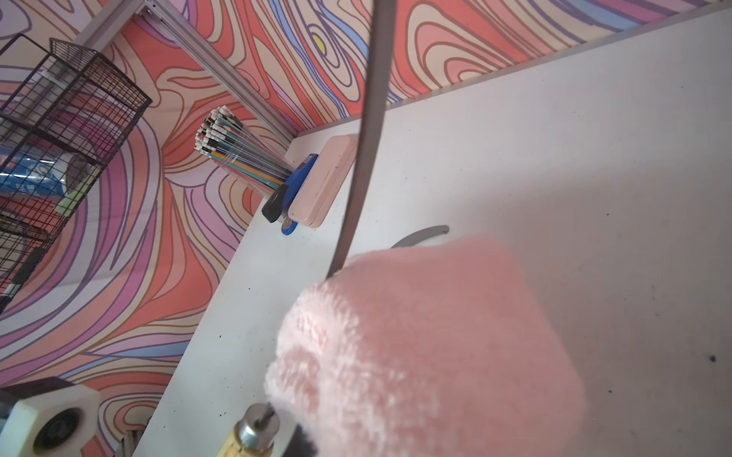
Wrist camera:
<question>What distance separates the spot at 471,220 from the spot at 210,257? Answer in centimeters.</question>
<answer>around 59.1 centimeters</answer>
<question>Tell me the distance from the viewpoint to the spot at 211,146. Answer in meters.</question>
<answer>around 0.407 meters</answer>
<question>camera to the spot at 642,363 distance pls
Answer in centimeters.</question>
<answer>around 15.9 centimeters</answer>
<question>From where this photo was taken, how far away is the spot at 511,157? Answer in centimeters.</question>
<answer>around 27.4 centimeters</answer>
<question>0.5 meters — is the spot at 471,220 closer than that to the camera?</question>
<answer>yes</answer>
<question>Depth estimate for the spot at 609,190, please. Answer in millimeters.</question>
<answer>around 208 millimeters</answer>
